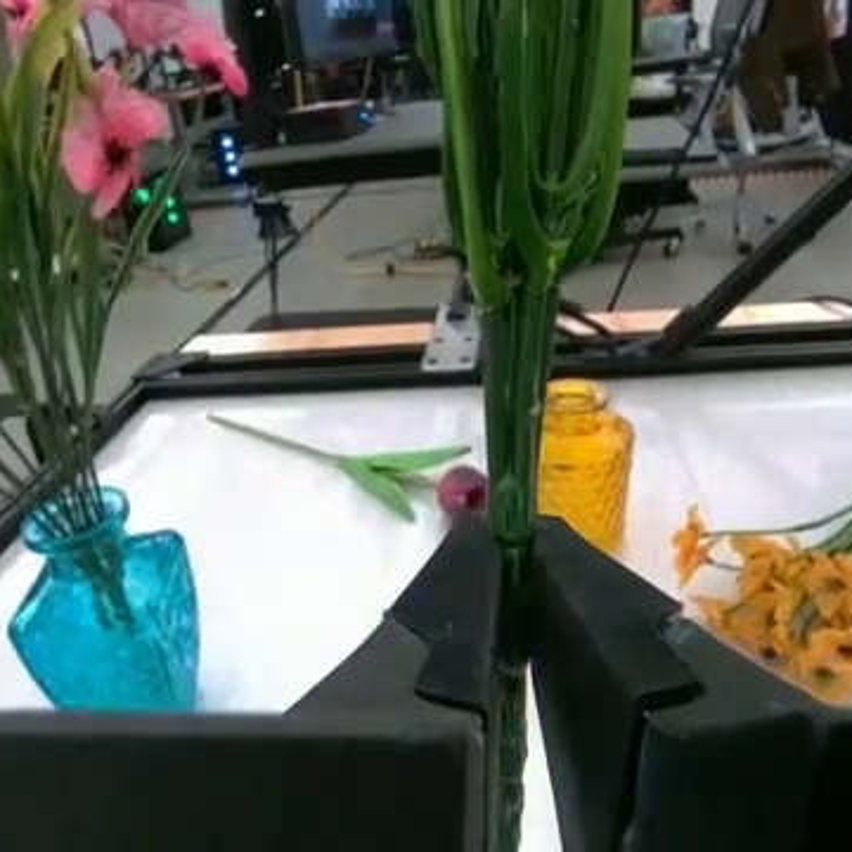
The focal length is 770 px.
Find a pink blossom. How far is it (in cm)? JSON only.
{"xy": [119, 117], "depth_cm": 21.5}
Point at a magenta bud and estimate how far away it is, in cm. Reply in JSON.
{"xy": [462, 483], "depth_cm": 51.7}
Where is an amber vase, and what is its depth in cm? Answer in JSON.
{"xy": [588, 434], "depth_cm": 45.3}
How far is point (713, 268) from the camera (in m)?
3.60
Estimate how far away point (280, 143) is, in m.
1.31
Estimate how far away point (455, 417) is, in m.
0.67
